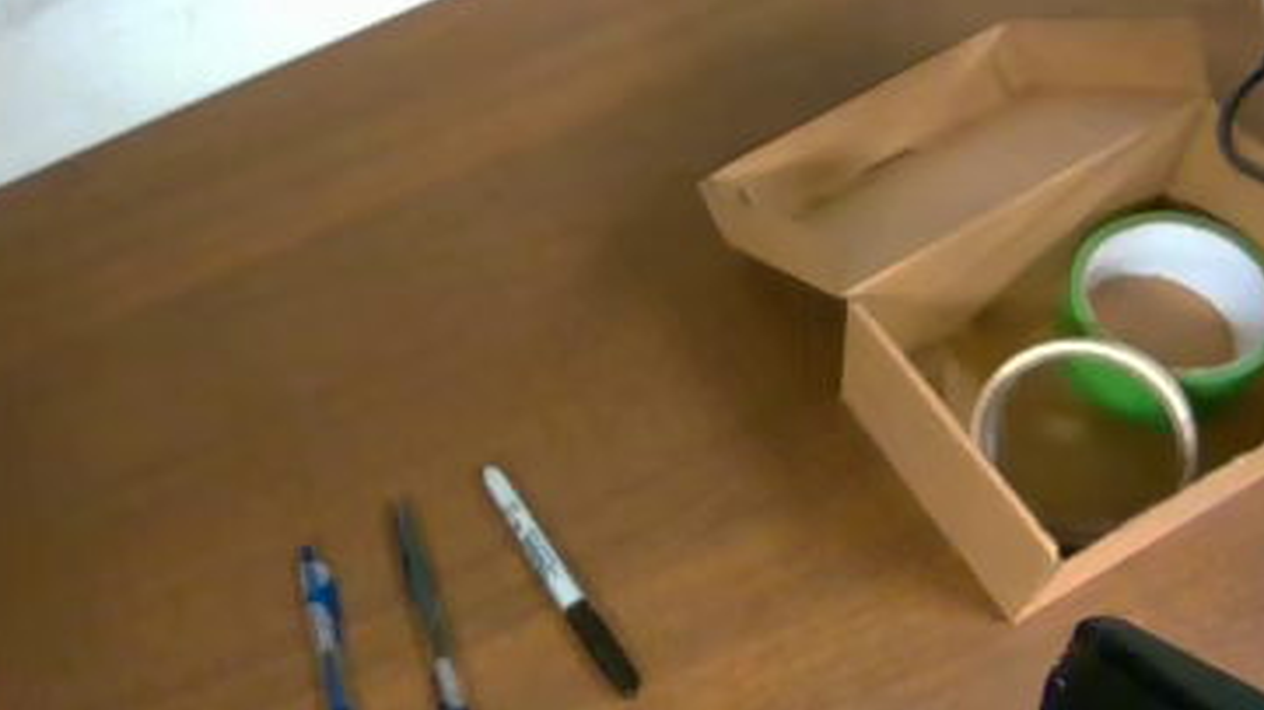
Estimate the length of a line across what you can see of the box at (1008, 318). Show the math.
Physical size ≈ 20.1 cm
Endpoints: (862, 424), (1225, 161)
Size in the image = √((1225 − 862)² + (424 − 161)²) = 448 px
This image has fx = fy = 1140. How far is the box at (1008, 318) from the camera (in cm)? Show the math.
Distance = focal length × physical size ÷ size in the image = 1140 × 20.1 ÷ 448 = 51.1 cm
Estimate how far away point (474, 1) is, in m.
0.77
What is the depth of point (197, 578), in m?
0.60
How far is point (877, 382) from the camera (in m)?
0.51
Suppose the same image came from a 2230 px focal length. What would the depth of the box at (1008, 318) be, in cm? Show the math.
Distance = focal length × physical size ÷ size in the image = 2230 × 20.1 ÷ 448 = 100.1 cm
